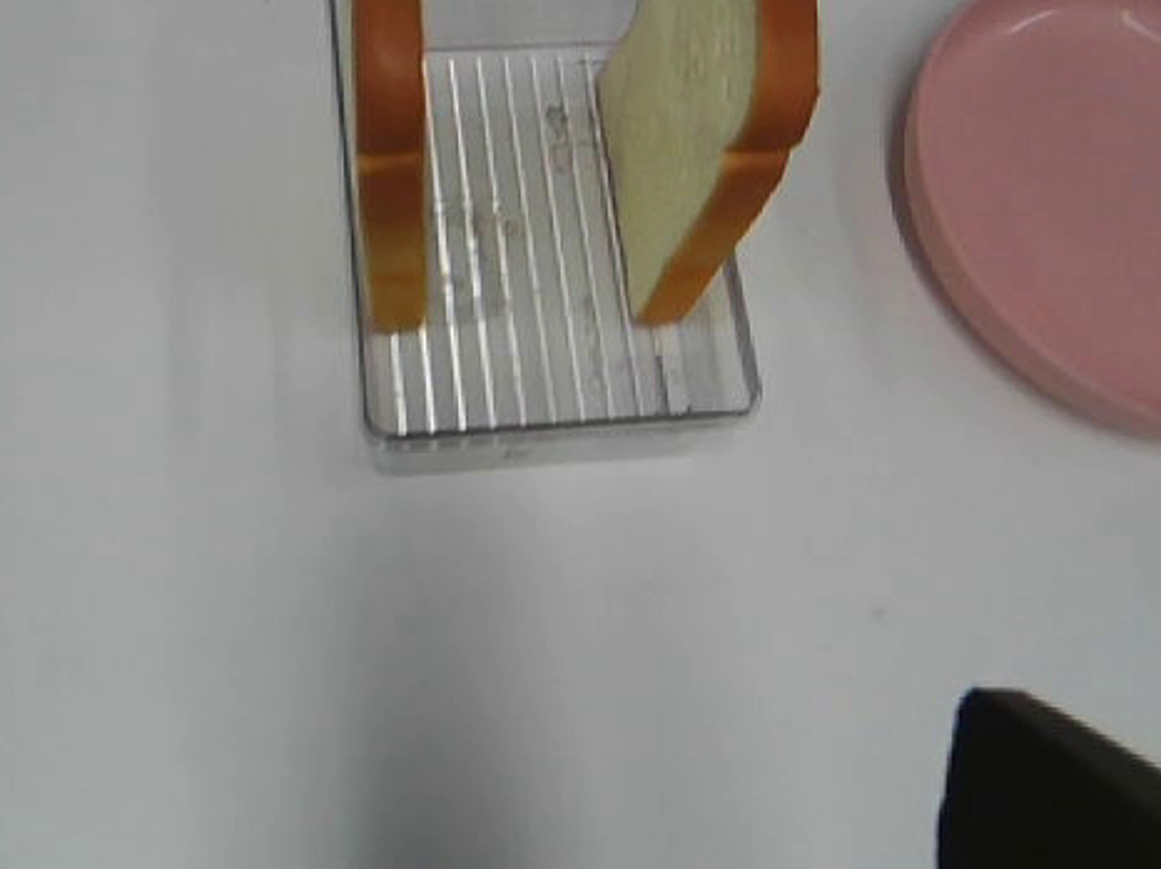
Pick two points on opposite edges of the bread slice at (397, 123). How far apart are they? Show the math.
Actual span ≈ 2.0 cm
Edge pixels: (354, 125), (424, 122)
Span in the image = √((424 − 354)² + (125 − 122)²) = 70 px
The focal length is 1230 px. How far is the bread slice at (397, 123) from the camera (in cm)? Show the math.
Distance from the camera = focal length × actual span ÷ span in the image = 1230 × 2.0 ÷ 70 = 35.1 cm
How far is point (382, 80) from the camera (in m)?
0.34
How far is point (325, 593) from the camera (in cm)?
41.9
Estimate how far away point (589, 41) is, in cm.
50.1
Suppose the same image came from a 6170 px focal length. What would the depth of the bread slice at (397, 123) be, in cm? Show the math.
Distance from the camera = focal length × actual span ÷ span in the image = 6170 × 2.0 ÷ 70 = 176.3 cm
